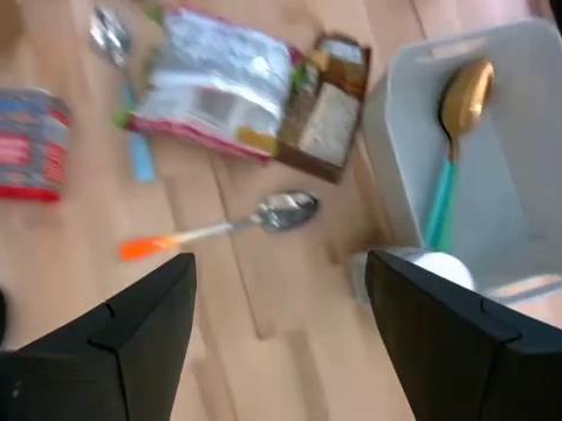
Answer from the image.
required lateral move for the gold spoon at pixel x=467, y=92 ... right
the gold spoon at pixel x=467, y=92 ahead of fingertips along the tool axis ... 23.8 centimetres
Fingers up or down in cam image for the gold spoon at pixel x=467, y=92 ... up
